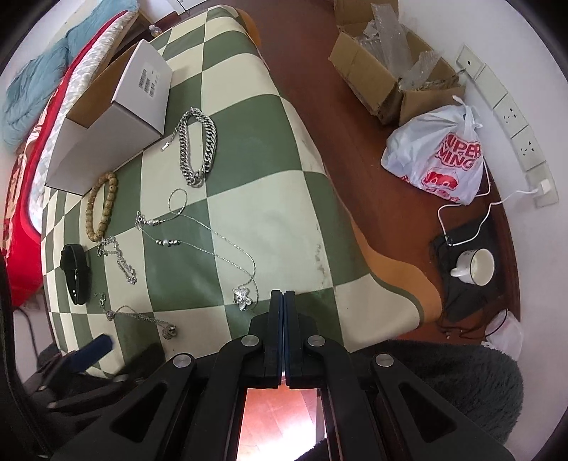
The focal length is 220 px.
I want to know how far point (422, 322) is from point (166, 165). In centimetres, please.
That's roughly 25.9 centimetres.
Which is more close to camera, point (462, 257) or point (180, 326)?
Going with point (180, 326).
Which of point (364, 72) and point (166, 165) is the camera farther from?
My answer is point (364, 72).
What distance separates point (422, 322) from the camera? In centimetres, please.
The camera is 14.9 centimetres from point (422, 322).
